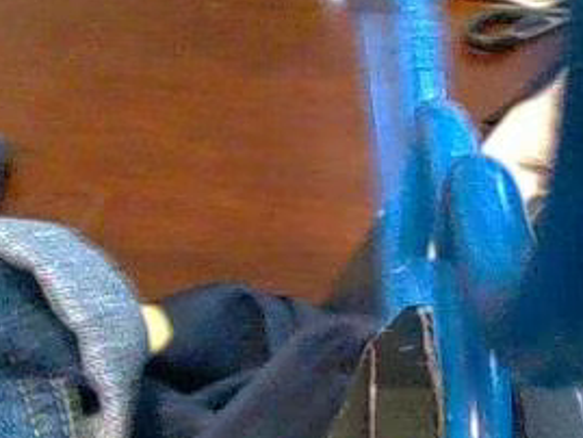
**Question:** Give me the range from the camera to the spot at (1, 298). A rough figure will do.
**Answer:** Approx. 183 millimetres.

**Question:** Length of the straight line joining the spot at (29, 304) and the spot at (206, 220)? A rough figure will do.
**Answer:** Approx. 199 millimetres.

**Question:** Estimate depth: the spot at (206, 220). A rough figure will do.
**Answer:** Approx. 383 millimetres.

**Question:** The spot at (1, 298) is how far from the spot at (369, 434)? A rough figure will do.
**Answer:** Approx. 121 millimetres.

